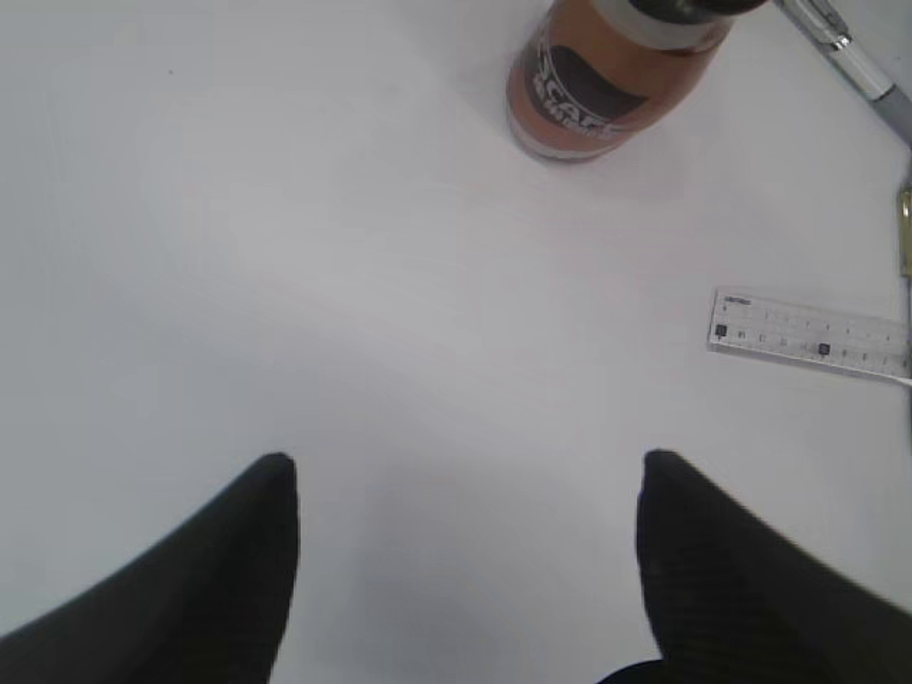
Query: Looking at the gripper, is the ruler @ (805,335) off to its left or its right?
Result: right
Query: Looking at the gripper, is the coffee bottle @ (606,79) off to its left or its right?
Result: right
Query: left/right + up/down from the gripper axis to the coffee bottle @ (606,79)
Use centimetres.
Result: right by 4.5 centimetres / up by 6.3 centimetres
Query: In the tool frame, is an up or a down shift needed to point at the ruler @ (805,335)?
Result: down
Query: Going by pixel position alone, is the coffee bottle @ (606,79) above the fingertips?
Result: yes
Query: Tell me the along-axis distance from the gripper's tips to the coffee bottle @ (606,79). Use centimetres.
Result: 13.7 centimetres
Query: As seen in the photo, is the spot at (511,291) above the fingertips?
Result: yes
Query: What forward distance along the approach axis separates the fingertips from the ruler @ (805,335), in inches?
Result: 8.2 inches
